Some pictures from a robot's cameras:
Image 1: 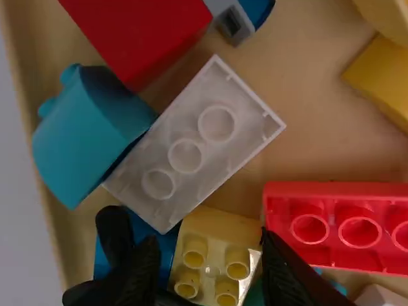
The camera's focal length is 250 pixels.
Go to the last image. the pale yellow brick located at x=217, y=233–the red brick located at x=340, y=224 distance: 1.7 in
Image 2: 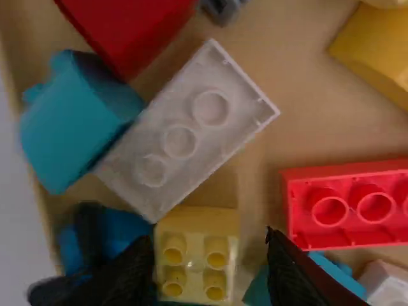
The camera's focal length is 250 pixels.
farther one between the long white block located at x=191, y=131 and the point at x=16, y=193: the point at x=16, y=193
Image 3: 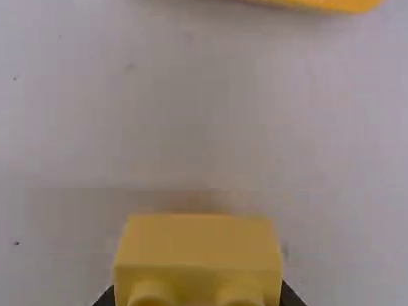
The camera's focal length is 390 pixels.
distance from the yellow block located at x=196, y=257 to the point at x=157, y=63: 1.8 in
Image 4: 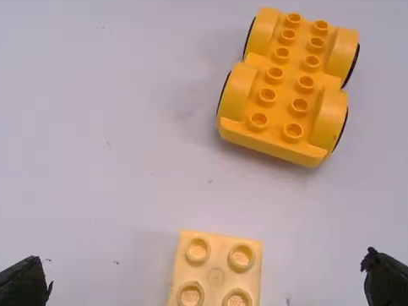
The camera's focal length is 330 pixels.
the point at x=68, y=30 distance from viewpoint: 8.4 in
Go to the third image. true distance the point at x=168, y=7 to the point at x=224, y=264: 2.3 in
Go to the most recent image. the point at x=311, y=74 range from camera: 6.8 in
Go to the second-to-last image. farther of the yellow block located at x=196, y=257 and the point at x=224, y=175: the point at x=224, y=175
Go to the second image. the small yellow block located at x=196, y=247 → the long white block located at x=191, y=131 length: 1.6 in
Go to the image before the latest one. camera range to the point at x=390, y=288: 4.3 in
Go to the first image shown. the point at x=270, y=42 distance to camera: 3.3 in
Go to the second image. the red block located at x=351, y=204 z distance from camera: 3.6 in
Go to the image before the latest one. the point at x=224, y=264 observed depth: 3.0 in
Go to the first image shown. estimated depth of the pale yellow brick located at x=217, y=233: 3.7 in
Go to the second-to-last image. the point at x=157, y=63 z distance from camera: 3.7 in
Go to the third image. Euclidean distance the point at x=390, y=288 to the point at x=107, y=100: 3.6 in
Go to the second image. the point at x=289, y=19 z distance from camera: 3.3 in
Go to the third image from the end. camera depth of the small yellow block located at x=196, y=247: 3.4 in
